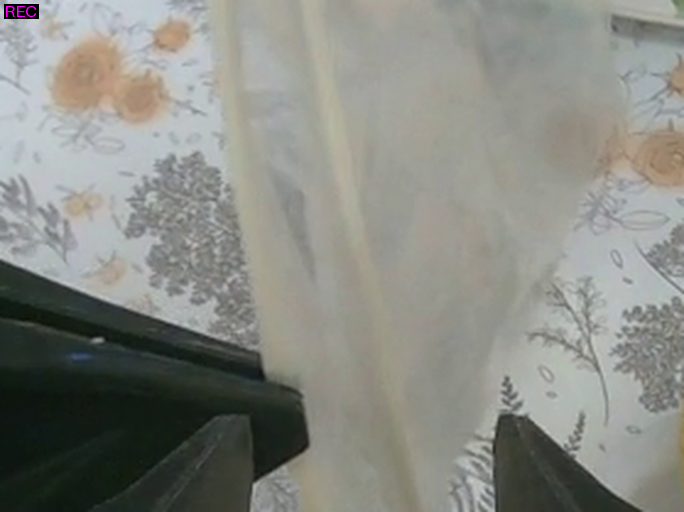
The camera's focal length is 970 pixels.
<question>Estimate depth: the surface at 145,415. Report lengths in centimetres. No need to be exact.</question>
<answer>Roughly 15 cm</answer>
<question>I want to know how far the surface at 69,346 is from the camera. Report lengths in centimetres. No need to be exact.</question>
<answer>Roughly 14 cm</answer>
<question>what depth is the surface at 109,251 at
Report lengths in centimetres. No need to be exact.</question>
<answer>Roughly 51 cm</answer>
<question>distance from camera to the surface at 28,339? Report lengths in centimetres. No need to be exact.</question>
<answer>Roughly 13 cm</answer>
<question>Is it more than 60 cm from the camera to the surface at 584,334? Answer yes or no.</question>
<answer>No</answer>
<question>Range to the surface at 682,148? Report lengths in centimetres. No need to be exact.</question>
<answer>Roughly 42 cm</answer>
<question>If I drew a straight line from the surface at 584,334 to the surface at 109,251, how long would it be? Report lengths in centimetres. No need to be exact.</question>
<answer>Roughly 25 cm</answer>
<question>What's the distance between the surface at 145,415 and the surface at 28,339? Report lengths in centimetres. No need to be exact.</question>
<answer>Roughly 2 cm</answer>
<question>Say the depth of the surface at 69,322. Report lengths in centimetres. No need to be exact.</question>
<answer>Roughly 15 cm</answer>
